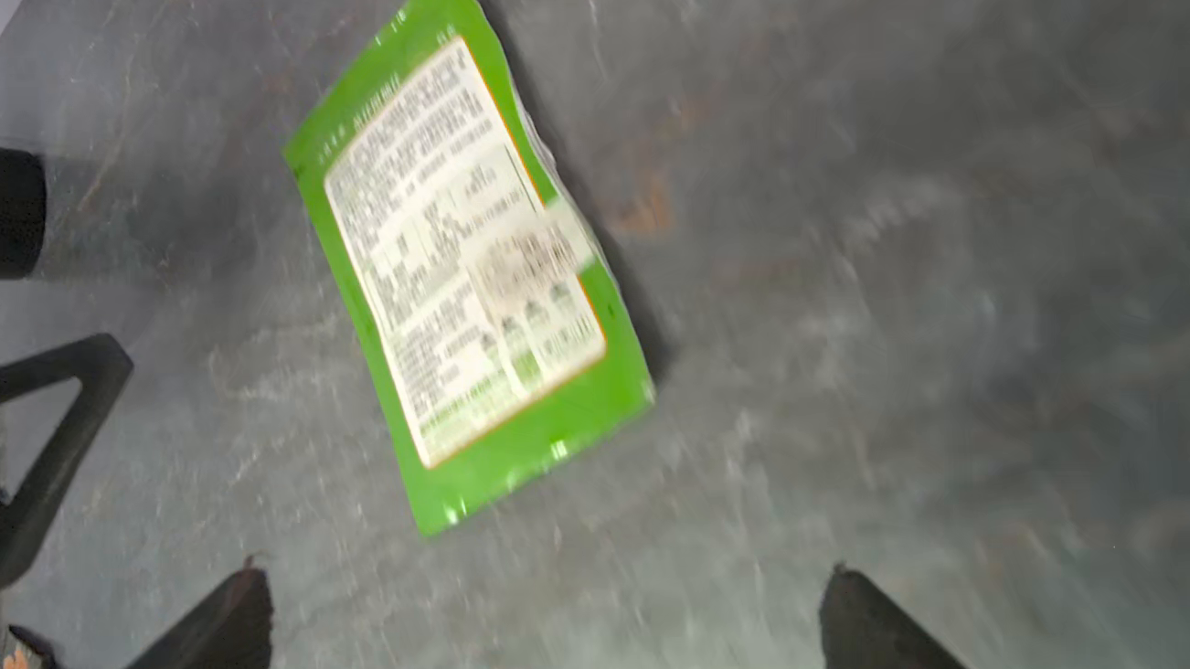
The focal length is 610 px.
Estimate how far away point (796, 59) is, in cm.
13.6
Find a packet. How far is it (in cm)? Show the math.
Location: (464, 257)
Endpoints: (383, 29), (541, 472)
Apparent size = √((541 − 383)² + (472 − 29)²) = 470 px
Actual size ≈ 14.8 cm
Depth = focal length × actual size ÷ apparent size = 610 × 14.8 ÷ 470 = 19.2 cm
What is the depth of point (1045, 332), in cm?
10.9
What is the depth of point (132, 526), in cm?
33.2
